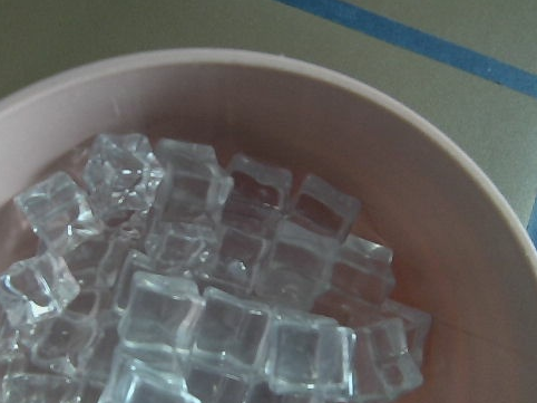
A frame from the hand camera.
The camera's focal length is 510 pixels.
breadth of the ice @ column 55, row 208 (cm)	1.9
